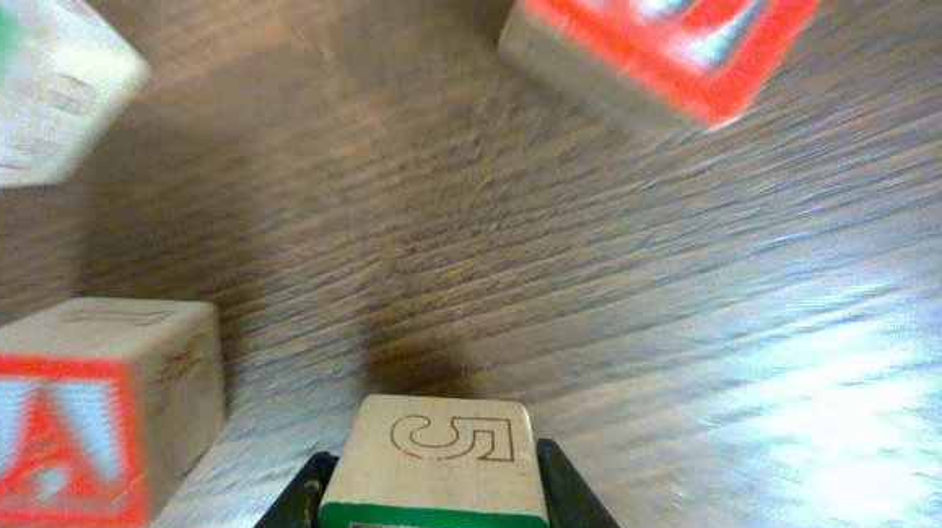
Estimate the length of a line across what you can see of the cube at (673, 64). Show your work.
Actual size ≈ 3.9 cm
Edge pixels: (519, 64), (778, 64)
Size in the image = 778 − 519 = 259 px
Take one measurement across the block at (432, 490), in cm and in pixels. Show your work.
Actual size ≈ 3.1 cm
Edge pixels: (326, 490), (542, 490)
Size in the image = 542 − 326 = 216 px
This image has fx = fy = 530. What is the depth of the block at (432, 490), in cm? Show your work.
Depth = focal length × actual size / size in the image = 530 × 3.1 / 216 = 7.6 cm
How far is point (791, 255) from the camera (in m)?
0.10
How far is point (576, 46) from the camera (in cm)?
6.6
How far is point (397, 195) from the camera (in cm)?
10.2
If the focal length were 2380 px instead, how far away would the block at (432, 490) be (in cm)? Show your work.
Depth = focal length × actual size / size in the image = 2380 × 3.1 / 216 = 34.2 cm
